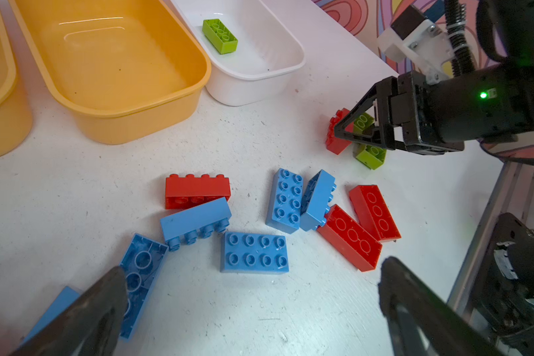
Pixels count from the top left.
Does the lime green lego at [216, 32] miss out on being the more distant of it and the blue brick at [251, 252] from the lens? no
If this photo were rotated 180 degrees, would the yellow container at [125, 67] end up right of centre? yes
